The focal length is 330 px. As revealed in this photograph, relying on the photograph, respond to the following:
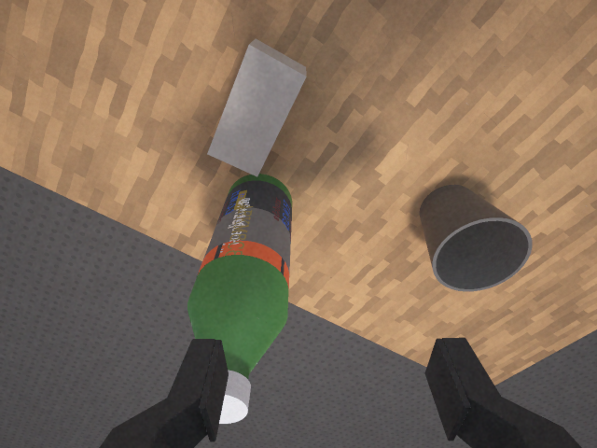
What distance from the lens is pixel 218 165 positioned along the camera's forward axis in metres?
0.323

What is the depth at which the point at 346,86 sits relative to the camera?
0.281 metres

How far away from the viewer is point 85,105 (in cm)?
29.1

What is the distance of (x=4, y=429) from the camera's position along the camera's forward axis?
191.3 centimetres

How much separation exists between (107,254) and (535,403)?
84.31 inches

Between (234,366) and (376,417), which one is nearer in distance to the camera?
(234,366)

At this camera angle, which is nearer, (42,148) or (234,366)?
(234,366)

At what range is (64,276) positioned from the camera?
1243 mm

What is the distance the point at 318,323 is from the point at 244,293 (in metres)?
1.242

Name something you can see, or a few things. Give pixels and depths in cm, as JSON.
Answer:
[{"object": "bottle", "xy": [244, 282], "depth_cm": 20.5}, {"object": "cup", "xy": [474, 245], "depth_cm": 33.2}, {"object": "block", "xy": [256, 107], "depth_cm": 25.2}]

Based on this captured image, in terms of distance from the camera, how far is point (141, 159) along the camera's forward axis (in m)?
0.319

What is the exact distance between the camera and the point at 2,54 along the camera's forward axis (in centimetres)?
26.9

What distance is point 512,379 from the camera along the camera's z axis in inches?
62.98

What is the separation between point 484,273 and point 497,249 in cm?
2.6

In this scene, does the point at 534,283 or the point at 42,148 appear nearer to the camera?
the point at 42,148

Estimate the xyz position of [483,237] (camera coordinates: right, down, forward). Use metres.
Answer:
(0.182, 0.013, 0.327)

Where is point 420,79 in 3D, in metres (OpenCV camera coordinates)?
(0.102, -0.120, 0.278)

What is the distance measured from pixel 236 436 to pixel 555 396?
5.636ft
